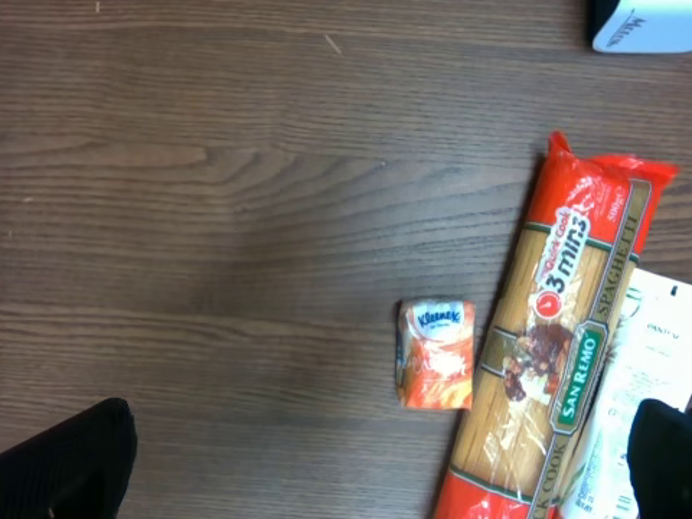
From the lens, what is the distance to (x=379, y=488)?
352 mm

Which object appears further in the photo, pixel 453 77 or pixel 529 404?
pixel 453 77

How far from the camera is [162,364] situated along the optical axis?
35.6 cm

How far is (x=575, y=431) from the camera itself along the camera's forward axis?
1.025 feet

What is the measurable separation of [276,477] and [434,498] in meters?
0.121

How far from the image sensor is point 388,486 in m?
0.352

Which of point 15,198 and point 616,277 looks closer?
point 616,277

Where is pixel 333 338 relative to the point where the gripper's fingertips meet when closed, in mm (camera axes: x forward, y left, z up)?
(256, 13, -24)

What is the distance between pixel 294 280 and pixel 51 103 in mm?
221

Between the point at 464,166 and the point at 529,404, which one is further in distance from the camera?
the point at 464,166

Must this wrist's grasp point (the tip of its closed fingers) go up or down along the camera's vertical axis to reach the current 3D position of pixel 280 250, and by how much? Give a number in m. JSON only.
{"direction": "up", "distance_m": 0.041}

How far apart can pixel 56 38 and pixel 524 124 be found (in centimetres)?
35.0

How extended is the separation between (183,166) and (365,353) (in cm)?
19.3

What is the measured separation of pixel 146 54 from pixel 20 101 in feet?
0.323

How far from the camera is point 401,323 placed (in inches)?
12.99

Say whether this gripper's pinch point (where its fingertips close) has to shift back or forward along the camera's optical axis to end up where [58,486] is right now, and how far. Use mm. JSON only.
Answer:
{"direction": "back", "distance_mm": 19}

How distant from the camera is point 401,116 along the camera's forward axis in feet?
1.132

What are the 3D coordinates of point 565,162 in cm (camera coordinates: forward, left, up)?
(30.9, -15.0, 6.6)

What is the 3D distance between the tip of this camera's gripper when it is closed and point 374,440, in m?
0.277

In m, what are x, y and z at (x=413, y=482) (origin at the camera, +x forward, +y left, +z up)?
(0.351, -0.051, -0.169)

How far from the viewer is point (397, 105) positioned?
0.345m

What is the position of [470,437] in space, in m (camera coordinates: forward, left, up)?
(0.325, -0.088, -0.126)

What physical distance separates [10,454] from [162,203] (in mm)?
302

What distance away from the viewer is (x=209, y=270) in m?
0.353

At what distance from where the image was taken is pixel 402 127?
1.132 ft
